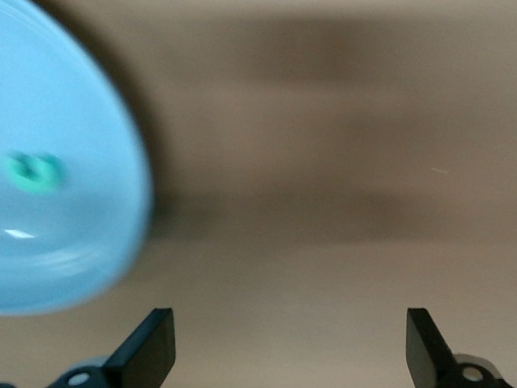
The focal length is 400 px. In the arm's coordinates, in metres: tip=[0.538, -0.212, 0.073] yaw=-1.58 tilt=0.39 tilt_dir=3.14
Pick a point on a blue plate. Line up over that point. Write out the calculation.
Blue plate: pixel (70, 188)
Going straight down, the gripper lands at: (298, 210)
Gap right in the picture ≈ -0.126 m
Gap up in the picture ≈ 0.022 m
Picture right, in the arm's axes = (cos(yaw), sin(yaw)) = (cos(-1.58), sin(-1.58)) = (-0.009, -1.000)
Picture up, in the arm's axes = (-sin(yaw), cos(yaw)) = (1.000, -0.009)
Move = gap right * picture right + gap up * picture up = -0.126 * (-0.009, -1.000) + 0.022 * (1.000, -0.009) = (0.023, 0.126) m
Goal = tip + move = (0.538, -0.212) + (0.023, 0.126) = (0.561, -0.086) m
Distance to move = sqrt(0.023^2 + 0.126^2) = 0.128 m
Already lined up (within 0.02 m)? 0.128 >= 0.02, so no
